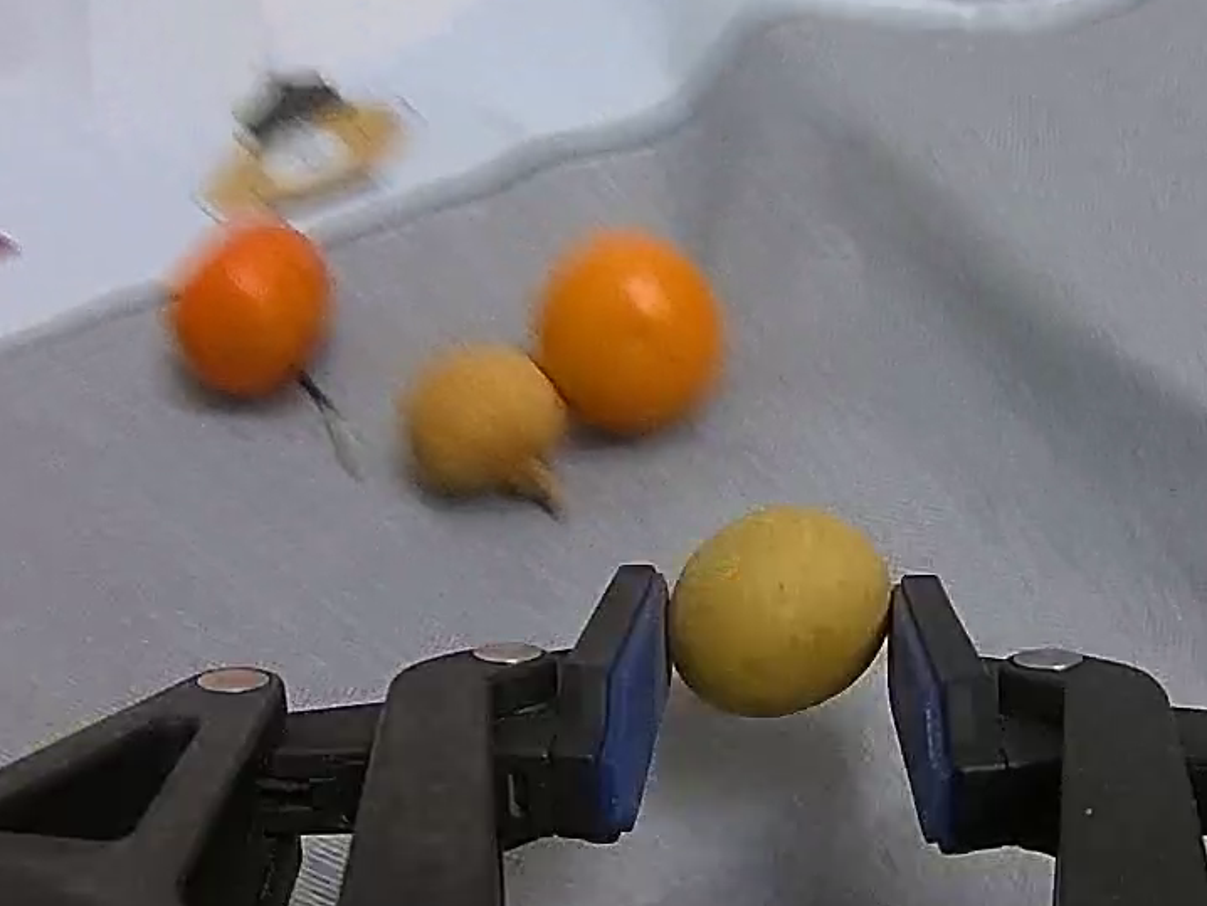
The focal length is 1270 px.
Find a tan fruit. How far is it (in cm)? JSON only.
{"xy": [483, 419], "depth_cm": 23.3}
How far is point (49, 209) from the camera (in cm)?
33.5
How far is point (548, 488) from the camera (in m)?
0.23
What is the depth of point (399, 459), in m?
0.24
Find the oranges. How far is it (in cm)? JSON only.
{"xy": [249, 306], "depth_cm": 25.1}
